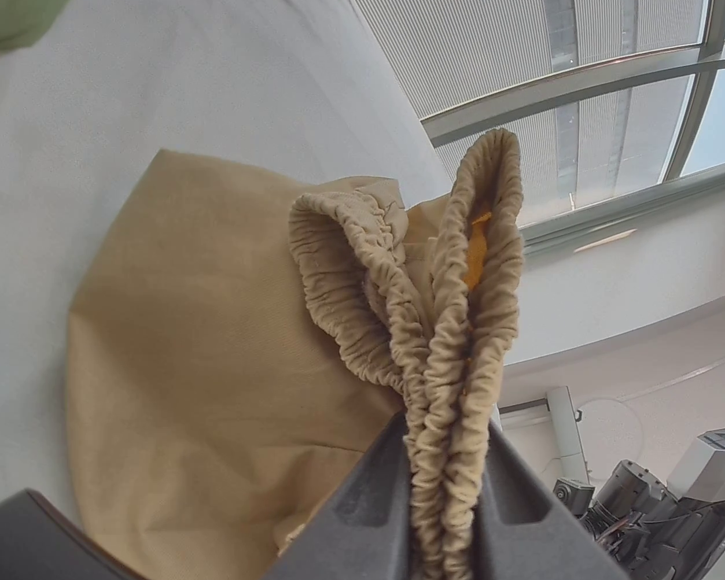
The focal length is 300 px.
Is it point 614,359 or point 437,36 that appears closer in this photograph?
point 437,36

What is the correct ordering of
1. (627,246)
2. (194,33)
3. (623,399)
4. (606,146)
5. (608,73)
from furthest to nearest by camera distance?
(623,399), (627,246), (606,146), (608,73), (194,33)

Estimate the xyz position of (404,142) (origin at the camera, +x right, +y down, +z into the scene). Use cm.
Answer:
(10.7, -41.7, 78.1)

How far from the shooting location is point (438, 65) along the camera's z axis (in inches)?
40.26

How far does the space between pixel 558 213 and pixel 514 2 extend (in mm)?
1458

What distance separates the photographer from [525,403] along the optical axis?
217.1 centimetres

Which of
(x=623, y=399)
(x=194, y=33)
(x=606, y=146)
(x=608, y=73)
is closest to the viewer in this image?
(x=194, y=33)

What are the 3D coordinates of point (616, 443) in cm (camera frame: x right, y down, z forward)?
(193.0, 133.0, 171.8)

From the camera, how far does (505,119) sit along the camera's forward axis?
3.698 ft

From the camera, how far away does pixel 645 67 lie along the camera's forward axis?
731 mm

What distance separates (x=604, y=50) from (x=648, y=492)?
1661 mm

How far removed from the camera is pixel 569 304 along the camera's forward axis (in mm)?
1680

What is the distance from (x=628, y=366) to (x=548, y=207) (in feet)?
4.98

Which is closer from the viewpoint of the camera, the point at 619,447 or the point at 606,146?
the point at 606,146

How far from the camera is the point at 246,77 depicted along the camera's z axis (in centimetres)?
25.8

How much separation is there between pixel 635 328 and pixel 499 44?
1.84 metres

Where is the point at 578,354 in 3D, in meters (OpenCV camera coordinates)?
(1.508, 0.506, 1.767)

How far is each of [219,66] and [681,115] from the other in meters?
2.25

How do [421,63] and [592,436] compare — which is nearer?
[421,63]

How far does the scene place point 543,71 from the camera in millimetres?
982

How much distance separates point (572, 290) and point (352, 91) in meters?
1.89

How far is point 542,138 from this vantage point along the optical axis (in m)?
1.23

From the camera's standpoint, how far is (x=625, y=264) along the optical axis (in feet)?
4.95
